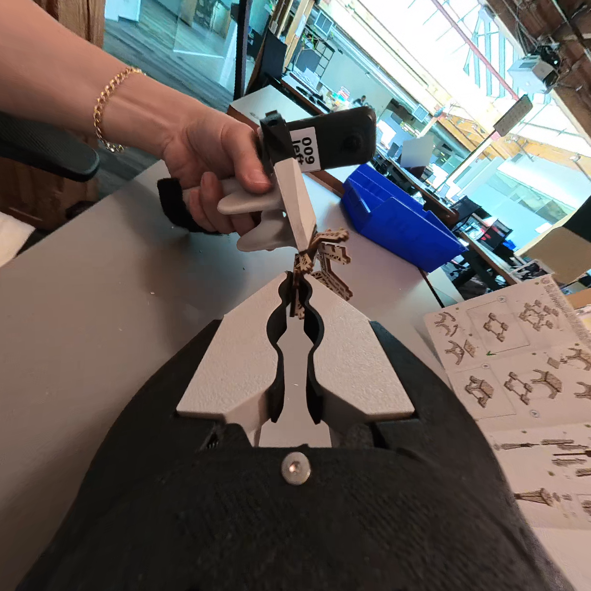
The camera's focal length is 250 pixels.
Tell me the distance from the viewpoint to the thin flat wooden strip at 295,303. Depth: 13.6 centimetres.
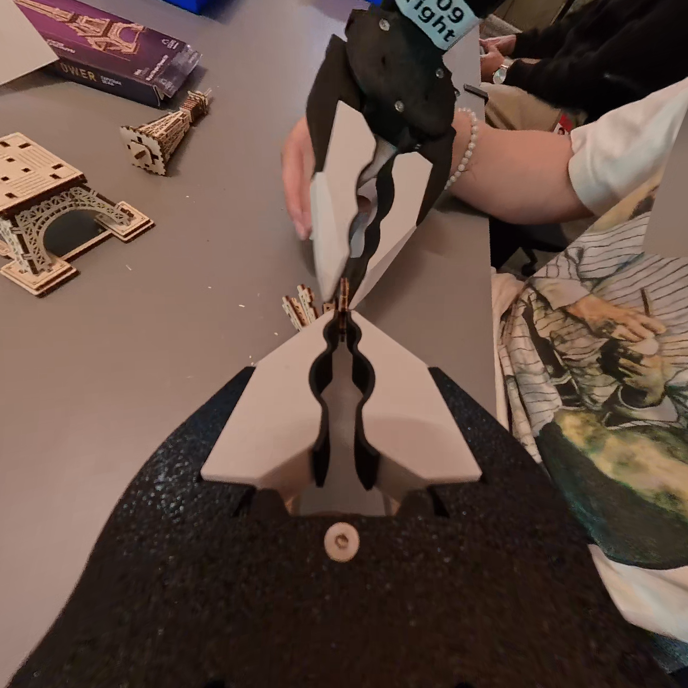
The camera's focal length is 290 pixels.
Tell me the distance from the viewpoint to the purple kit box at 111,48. Depth: 24.8 centimetres.
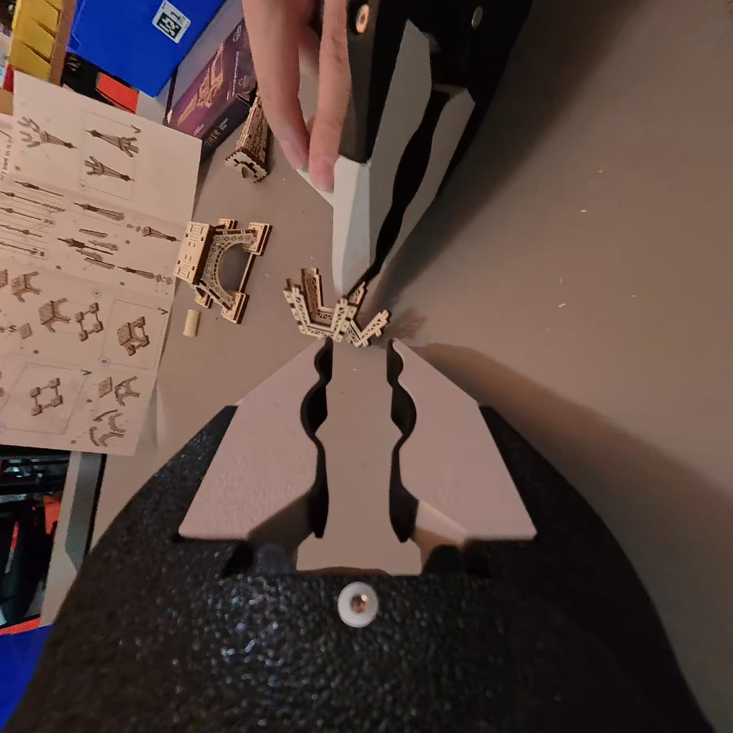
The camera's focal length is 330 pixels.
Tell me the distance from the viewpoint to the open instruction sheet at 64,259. Depth: 32.5 centimetres.
